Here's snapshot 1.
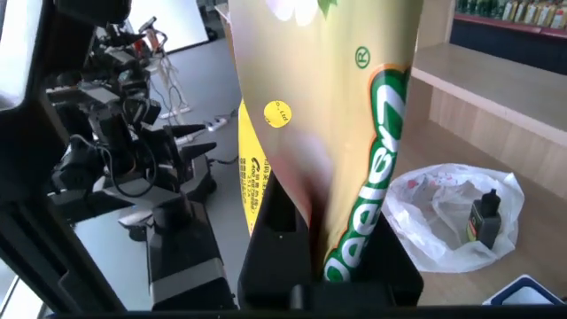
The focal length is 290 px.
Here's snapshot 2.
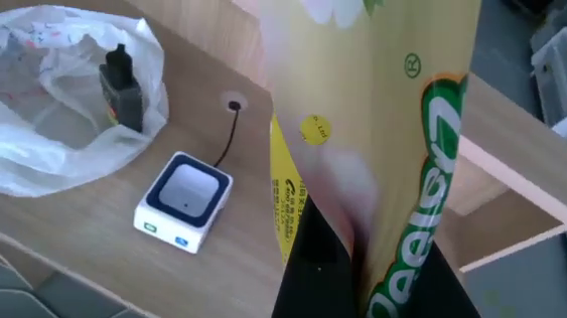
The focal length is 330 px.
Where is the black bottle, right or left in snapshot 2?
left
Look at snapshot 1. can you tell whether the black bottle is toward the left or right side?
right
